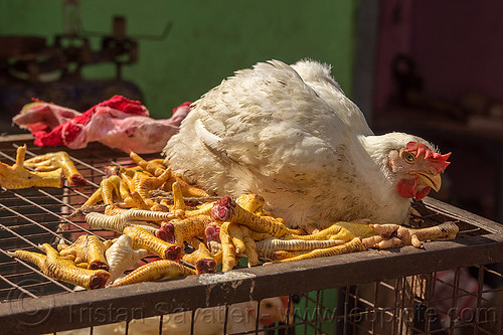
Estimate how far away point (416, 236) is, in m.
1.611
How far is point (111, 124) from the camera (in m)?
1.964
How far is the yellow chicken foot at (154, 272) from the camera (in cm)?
146.5
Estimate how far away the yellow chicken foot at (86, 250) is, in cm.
152.4
